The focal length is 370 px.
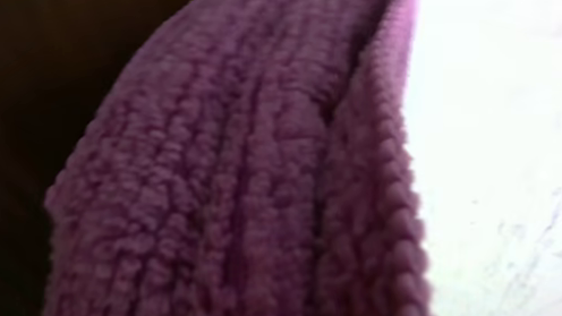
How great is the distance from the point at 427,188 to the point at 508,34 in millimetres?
156

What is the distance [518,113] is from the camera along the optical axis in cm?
27.5

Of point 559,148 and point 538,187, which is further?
point 538,187

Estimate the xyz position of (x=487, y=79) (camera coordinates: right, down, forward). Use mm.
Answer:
(146, -55, 269)

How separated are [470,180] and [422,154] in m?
0.048

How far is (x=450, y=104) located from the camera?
11.49 inches

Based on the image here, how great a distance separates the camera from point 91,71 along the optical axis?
0.078 m

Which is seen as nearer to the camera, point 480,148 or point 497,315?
point 480,148

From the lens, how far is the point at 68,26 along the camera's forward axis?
7.2 centimetres

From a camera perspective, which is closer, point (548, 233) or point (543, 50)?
point (543, 50)

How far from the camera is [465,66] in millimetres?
269

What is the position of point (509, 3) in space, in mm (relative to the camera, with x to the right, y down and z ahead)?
(139, -94, 234)

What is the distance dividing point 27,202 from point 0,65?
0.027 m

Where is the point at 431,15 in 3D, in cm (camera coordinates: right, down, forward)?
(10.0, -9.5, 25.4)

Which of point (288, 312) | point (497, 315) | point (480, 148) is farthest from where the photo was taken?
point (497, 315)

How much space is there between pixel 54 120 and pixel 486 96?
0.936 feet

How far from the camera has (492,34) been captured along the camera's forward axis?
248mm

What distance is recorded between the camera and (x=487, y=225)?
35.6 centimetres

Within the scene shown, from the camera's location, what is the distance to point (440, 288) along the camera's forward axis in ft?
1.476

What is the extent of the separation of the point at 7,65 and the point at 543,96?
0.303m

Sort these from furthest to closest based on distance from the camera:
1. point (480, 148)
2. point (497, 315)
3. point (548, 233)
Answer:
point (497, 315), point (548, 233), point (480, 148)

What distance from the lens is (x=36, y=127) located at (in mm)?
70

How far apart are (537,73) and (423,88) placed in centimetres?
7.2
